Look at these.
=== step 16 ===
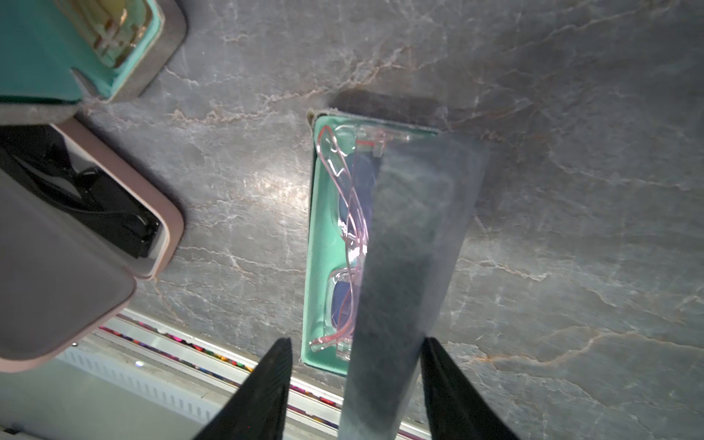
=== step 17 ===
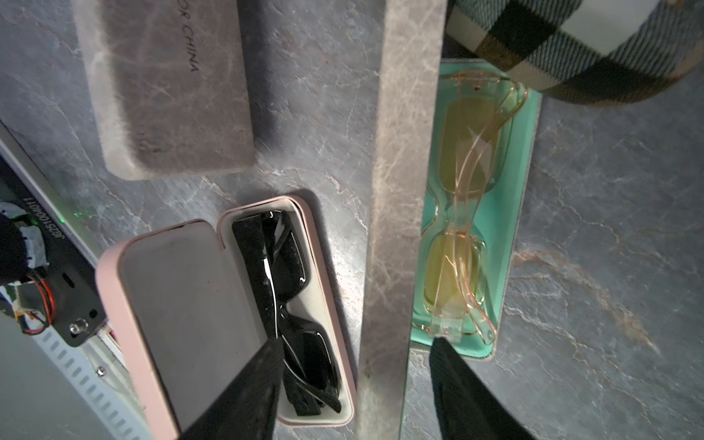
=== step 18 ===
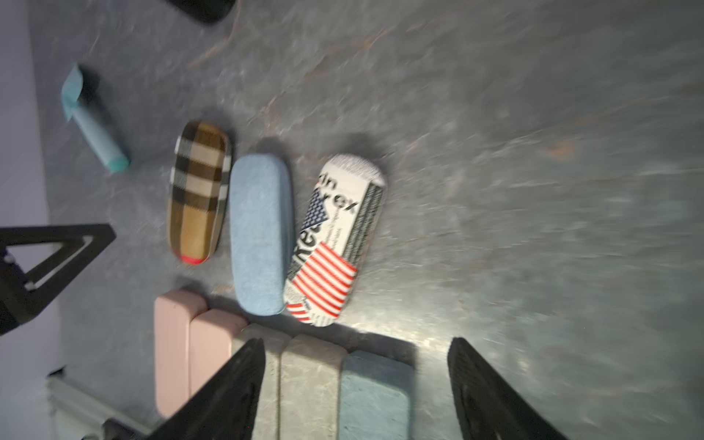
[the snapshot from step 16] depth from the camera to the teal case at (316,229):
0.135 m
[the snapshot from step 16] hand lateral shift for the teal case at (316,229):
left 0.021 m
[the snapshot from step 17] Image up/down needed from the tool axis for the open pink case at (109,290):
up
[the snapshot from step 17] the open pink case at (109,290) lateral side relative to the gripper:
left
